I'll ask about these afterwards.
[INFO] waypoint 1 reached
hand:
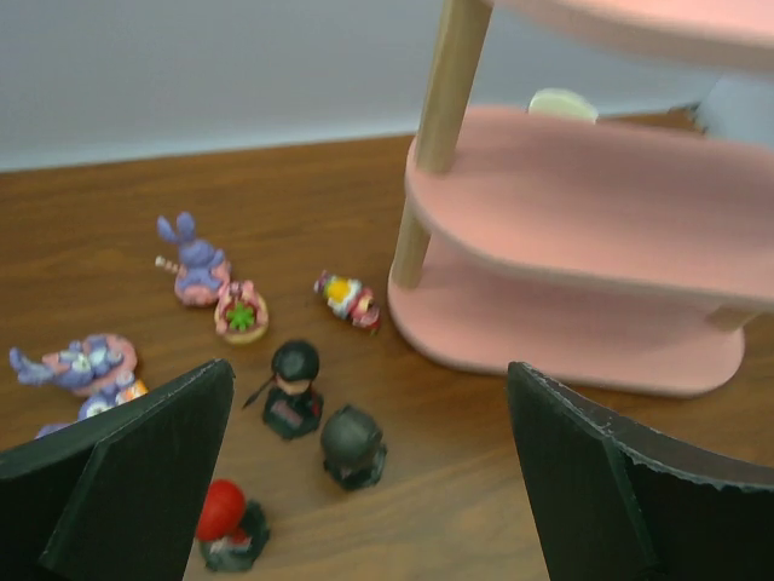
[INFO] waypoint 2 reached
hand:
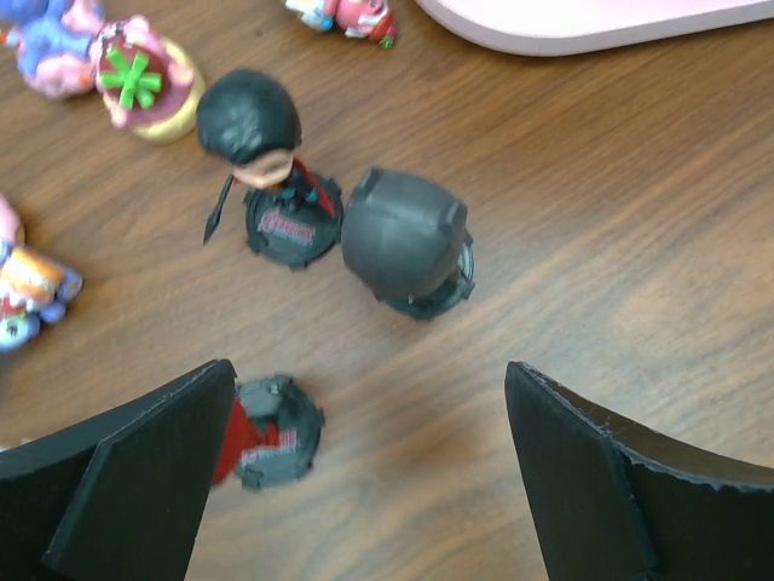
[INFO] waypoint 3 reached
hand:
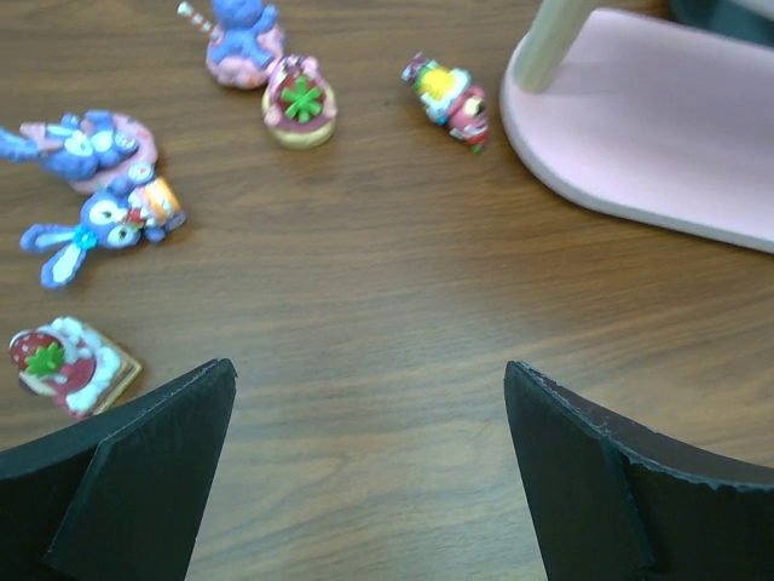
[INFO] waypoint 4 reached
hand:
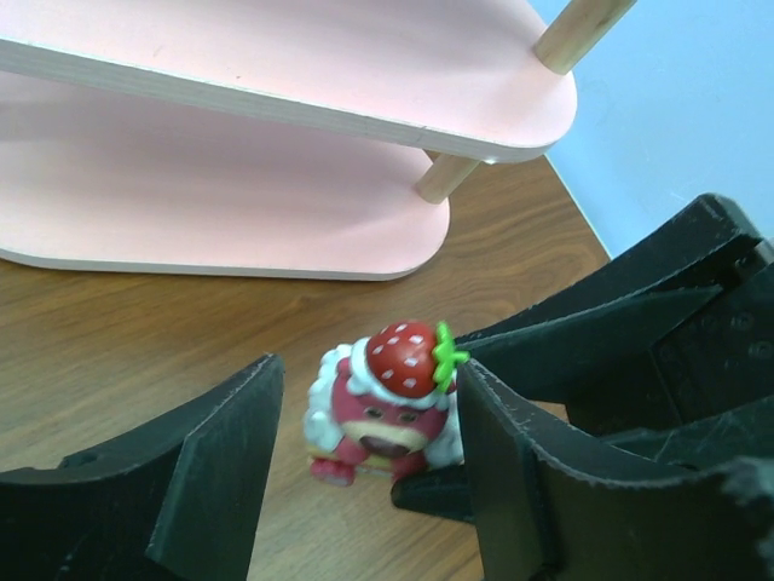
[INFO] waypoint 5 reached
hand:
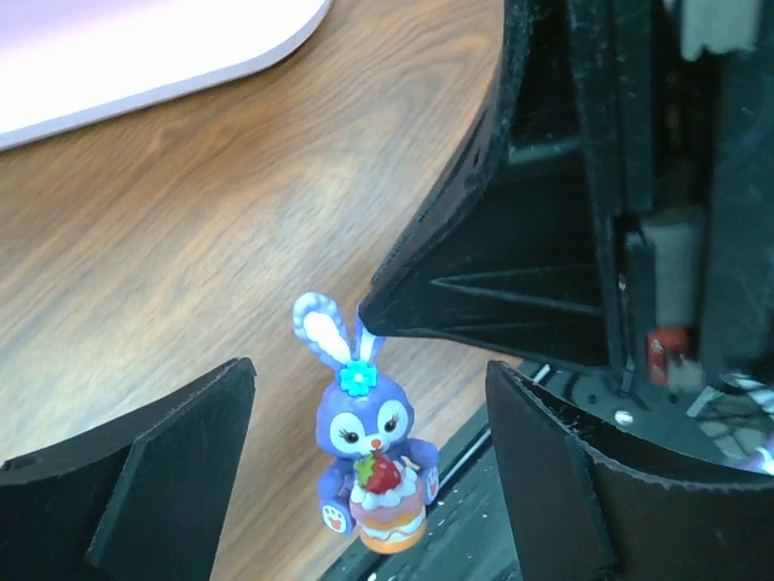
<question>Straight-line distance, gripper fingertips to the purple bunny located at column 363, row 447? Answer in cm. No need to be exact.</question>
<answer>3</answer>
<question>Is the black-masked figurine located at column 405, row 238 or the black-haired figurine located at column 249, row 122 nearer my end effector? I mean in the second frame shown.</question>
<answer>black-masked figurine</answer>
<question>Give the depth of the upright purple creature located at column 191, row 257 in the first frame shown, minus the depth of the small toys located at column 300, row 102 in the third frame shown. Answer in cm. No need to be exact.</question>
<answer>17</answer>
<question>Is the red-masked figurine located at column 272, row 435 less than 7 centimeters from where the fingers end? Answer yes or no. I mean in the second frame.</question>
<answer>no</answer>
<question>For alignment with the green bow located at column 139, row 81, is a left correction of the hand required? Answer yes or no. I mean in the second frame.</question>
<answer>yes</answer>
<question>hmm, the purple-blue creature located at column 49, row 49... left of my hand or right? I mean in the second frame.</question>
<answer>left</answer>
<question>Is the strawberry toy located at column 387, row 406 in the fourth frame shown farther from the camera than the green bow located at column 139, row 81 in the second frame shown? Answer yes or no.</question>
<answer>no</answer>
